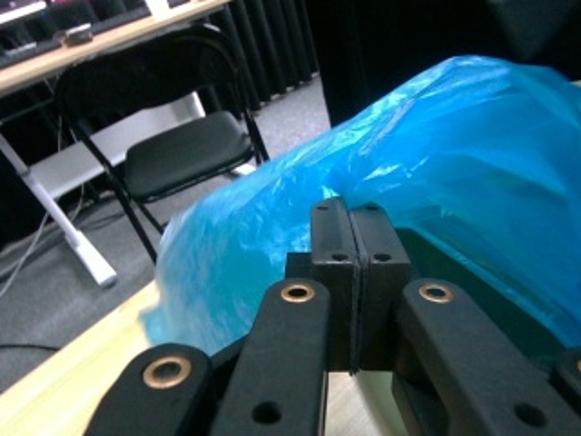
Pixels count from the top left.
How far away from the viewer does the point at 414,198 sit?
Answer: 10.8 centimetres
distance camera the point at 158,109
Answer: 177.7 centimetres
What's the 3D distance the point at 414,198 to the point at 514,208?
Answer: 2.7 centimetres
Of the point at 311,128 and the point at 162,184, which is a longer way from the camera?
Answer: the point at 311,128
In terms of distance from the camera, does the point at 514,208 exceed the point at 222,19? True or false?
Answer: false
